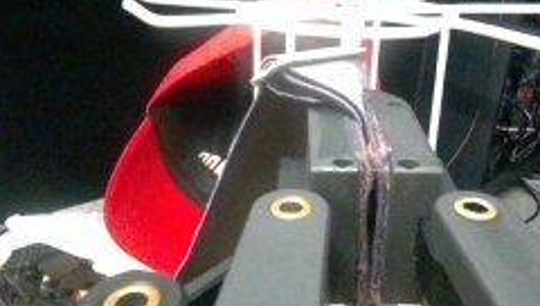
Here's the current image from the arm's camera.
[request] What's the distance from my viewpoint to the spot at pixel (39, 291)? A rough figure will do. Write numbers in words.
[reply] forty-six centimetres
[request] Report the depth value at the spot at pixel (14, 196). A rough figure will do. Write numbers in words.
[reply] one hundred thirty-three centimetres
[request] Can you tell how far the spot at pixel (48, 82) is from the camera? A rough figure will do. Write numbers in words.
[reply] one hundred twenty-three centimetres
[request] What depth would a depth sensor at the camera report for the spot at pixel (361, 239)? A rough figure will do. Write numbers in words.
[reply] nine centimetres
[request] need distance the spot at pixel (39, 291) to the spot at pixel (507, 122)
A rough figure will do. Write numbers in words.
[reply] one hundred sixty-eight centimetres
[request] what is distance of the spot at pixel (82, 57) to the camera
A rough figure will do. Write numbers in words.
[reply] one hundred twenty-four centimetres
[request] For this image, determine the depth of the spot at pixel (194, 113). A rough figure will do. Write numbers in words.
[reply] forty-one centimetres
